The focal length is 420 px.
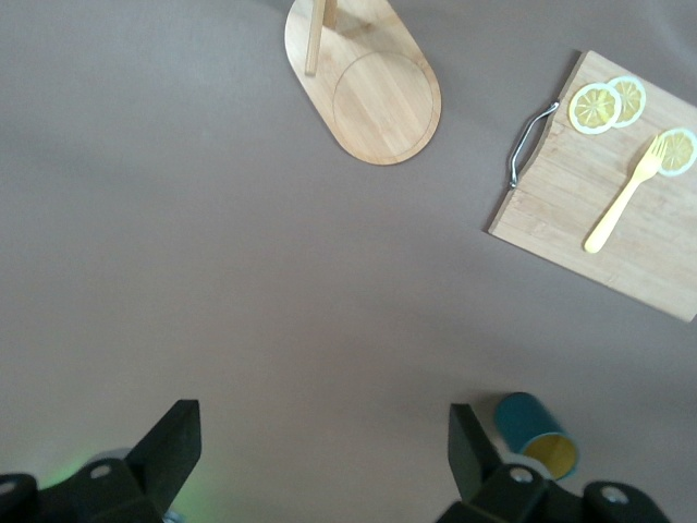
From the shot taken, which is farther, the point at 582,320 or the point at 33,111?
the point at 582,320

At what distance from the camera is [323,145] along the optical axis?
0.519 metres

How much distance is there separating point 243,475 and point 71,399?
0.897 feet

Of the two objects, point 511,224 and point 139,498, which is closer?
point 139,498

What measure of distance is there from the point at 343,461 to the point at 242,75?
559 millimetres

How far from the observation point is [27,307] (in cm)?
55.8

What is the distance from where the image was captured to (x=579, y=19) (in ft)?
1.614

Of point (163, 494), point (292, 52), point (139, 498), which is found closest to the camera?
point (139, 498)

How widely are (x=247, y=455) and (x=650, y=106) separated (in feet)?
2.369

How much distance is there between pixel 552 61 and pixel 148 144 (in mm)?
498

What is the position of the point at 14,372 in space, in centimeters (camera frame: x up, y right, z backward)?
(-14.7, -46.9, -58.2)

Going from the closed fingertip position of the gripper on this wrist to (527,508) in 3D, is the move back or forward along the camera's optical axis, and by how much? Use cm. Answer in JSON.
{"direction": "back", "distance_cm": 7.1}

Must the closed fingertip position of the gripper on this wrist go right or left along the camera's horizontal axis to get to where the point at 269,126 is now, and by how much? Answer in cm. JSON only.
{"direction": "left", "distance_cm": 8.9}

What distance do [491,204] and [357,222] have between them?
0.579 ft

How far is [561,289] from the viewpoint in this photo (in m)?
0.587

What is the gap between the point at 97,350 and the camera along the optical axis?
0.579 meters

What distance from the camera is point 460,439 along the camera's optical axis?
0.134 metres

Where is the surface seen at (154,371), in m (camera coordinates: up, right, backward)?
(-0.148, -0.279, -0.592)

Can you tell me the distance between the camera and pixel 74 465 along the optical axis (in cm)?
62.9

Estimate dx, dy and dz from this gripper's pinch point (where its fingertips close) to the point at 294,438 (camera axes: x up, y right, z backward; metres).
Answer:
(-0.197, -0.076, -0.469)

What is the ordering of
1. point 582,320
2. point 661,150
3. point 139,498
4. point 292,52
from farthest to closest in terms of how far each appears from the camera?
point 582,320 > point 661,150 > point 292,52 > point 139,498

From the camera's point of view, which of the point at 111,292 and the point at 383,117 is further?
the point at 111,292

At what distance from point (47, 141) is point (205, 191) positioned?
192mm

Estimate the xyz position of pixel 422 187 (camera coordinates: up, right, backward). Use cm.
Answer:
(10.0, 8.9, -53.9)

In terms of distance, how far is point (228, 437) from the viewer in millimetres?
627

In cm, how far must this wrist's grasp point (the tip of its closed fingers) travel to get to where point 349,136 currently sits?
40.9

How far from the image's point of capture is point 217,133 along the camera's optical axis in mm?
509
